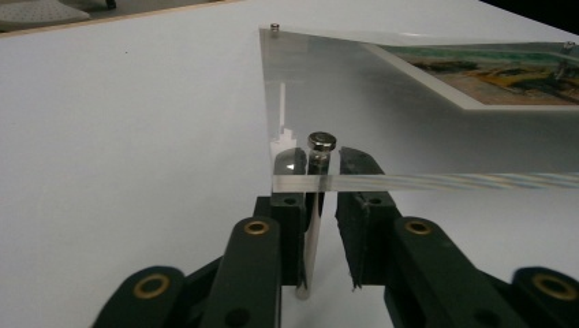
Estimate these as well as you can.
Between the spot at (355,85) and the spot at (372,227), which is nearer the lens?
The spot at (372,227)
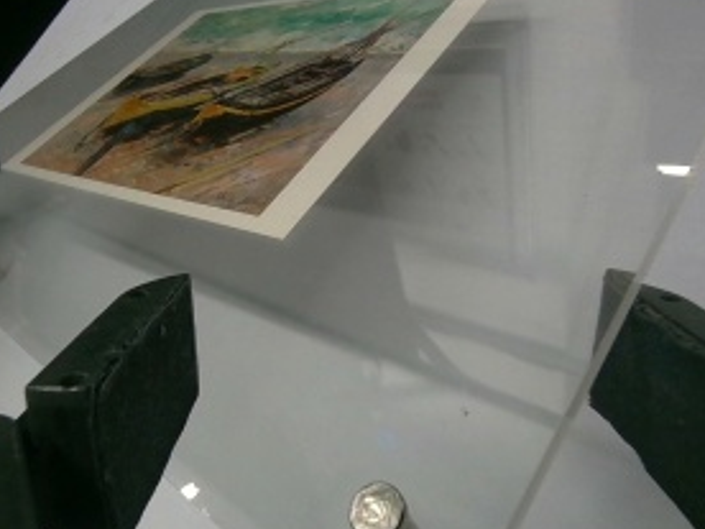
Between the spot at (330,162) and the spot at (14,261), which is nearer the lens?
The spot at (330,162)
